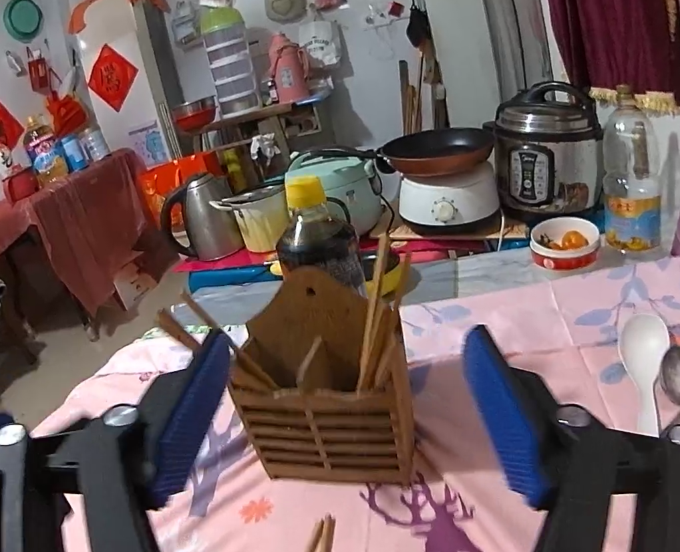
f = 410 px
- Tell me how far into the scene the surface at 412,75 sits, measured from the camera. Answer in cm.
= 210.6
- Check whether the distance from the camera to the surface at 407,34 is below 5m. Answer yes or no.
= Yes.
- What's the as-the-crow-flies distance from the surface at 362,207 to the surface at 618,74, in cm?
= 64.8
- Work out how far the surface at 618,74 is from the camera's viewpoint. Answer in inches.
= 24.8
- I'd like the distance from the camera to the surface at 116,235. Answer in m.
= 1.827
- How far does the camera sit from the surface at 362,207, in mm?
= 899
